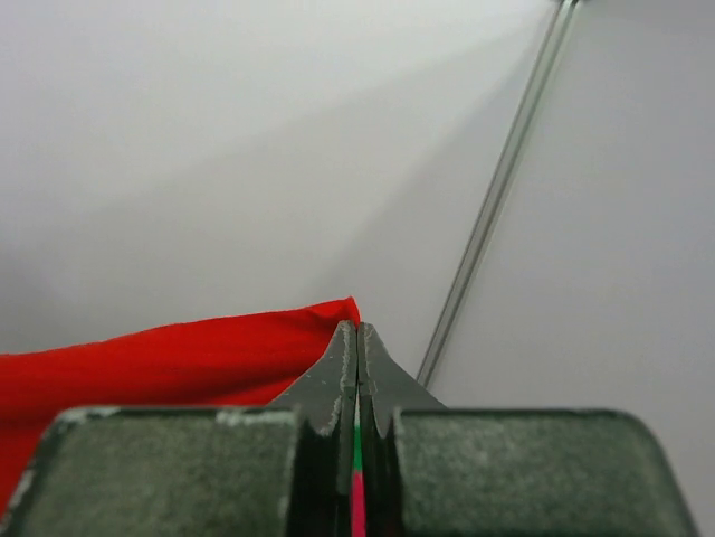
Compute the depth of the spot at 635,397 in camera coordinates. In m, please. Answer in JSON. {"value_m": 0.456}
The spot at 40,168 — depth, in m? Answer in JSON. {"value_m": 0.716}
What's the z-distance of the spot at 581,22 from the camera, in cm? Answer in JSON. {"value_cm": 65.1}
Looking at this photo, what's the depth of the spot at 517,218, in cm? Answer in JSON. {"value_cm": 72.2}
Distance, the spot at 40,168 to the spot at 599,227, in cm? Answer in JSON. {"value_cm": 85.7}
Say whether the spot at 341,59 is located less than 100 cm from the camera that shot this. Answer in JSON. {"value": true}
